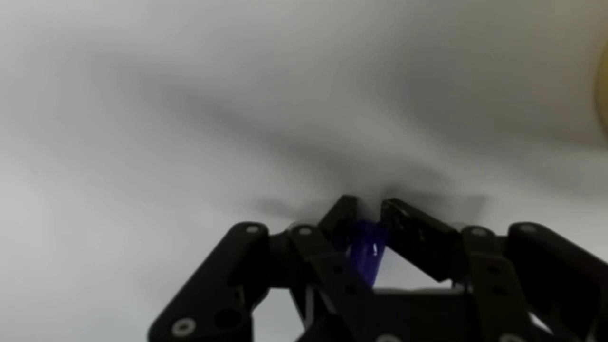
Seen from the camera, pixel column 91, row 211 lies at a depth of 182 millimetres.
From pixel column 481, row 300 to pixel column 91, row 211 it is 183 millimetres.
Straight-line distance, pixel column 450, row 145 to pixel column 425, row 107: 21 millimetres.
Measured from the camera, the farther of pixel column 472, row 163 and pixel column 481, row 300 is pixel column 472, row 163.
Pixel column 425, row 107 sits 140 millimetres from the camera.
